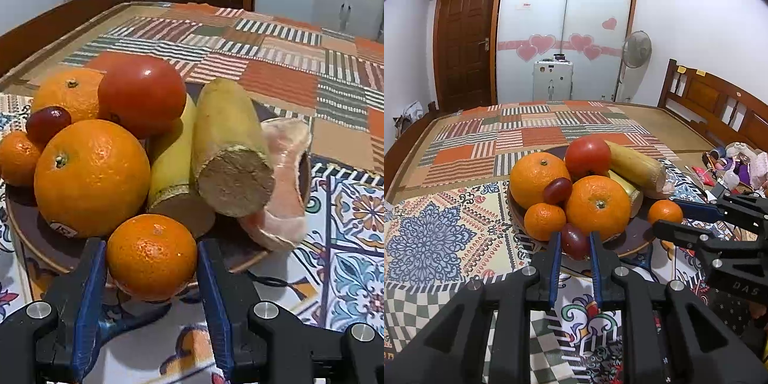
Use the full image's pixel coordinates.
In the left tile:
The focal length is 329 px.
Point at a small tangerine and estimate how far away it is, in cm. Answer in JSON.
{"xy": [153, 258], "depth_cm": 10.7}
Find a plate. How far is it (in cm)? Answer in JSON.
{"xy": [47, 248], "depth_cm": 16.2}
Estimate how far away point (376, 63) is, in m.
0.78
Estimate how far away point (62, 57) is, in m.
0.87
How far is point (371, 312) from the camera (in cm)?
13.6
